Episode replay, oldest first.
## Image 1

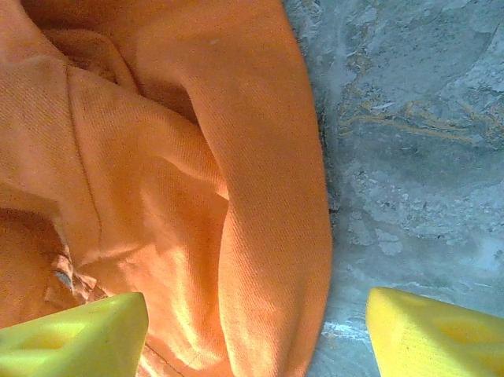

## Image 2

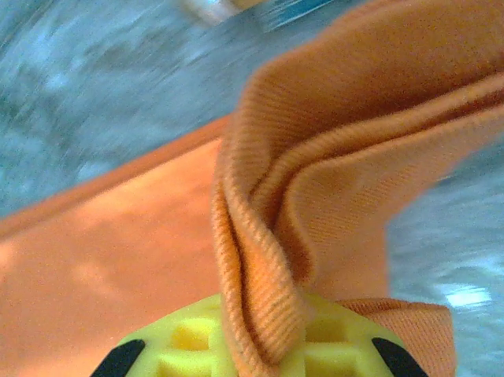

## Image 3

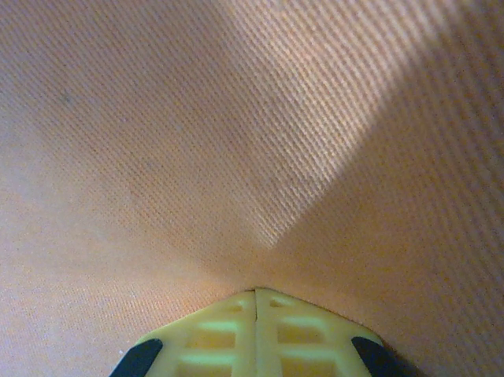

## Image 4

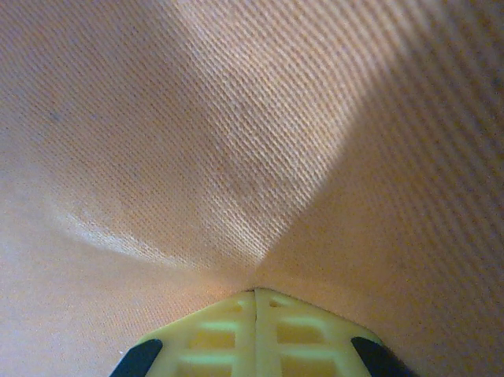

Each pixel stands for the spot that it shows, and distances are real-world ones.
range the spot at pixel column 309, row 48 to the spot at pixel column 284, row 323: 2 inches
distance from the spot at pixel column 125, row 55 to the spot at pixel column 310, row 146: 2 inches
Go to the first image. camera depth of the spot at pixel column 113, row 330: 3 inches
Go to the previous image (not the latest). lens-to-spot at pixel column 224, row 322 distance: 3 inches
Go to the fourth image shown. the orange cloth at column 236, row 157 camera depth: 3 inches
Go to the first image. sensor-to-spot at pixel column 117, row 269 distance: 9 inches
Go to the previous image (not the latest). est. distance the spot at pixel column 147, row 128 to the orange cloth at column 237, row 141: 1 inch
